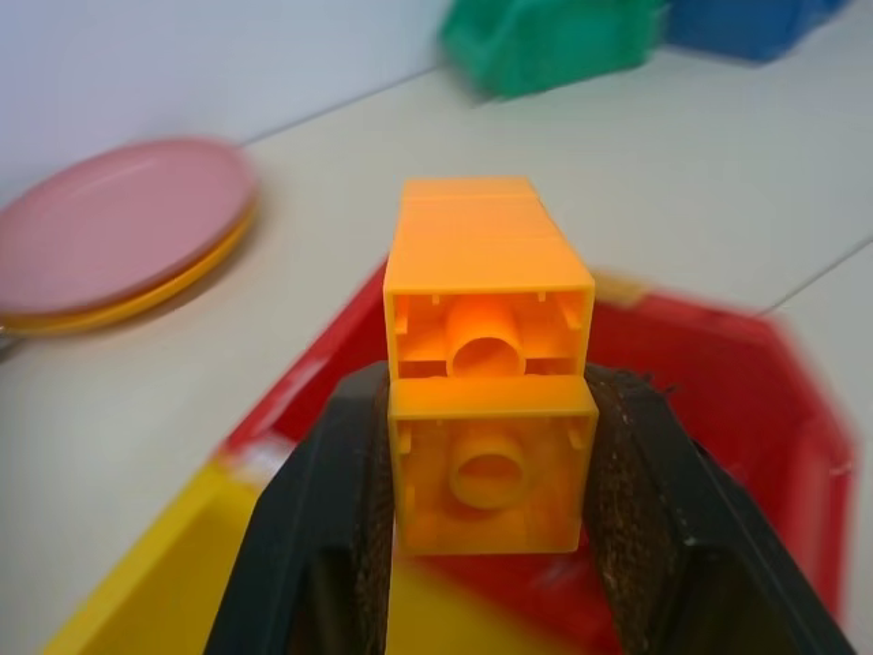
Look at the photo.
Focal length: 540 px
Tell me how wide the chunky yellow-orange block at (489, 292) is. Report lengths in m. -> around 0.030 m
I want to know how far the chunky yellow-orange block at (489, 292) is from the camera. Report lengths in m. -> around 0.082 m
